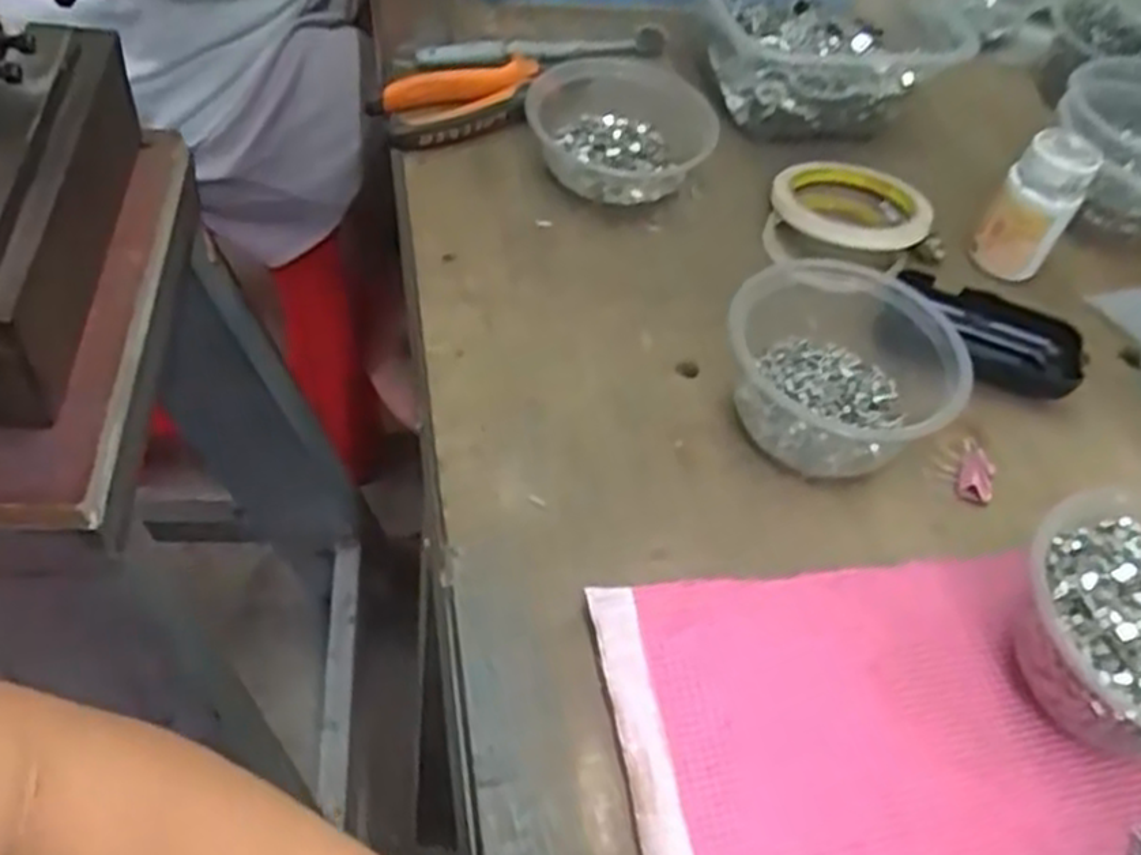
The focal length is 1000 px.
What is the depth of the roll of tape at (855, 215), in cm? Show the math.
Endpoints: (770, 189), (932, 226)
Real span ≈ 10.5 cm
Span in pixels = √((932 − 770)² + (226 − 189)²) = 166 px
Distance from the camera = focal length × real span / span in pixels = 1000 × 10.5 / 166 = 63.3 cm
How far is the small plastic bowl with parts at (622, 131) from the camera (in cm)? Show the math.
Endpoints: (526, 121), (719, 121)
Real span ≈ 12.2 cm
Span in pixels = 719 − 526 = 193 px
Distance from the camera = focal length × real span / span in pixels = 1000 × 12.2 / 193 = 63.2 cm
